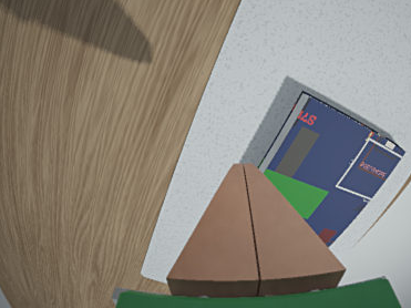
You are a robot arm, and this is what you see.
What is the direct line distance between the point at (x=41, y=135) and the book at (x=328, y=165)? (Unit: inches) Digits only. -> 13.4
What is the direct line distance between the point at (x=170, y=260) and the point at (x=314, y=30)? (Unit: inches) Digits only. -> 14.1
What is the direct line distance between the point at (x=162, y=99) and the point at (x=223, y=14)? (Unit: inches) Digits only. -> 4.0
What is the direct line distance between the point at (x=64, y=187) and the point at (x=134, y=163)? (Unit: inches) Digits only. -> 4.9
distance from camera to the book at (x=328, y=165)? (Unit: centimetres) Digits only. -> 24.2
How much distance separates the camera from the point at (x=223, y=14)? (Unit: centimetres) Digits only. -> 20.0
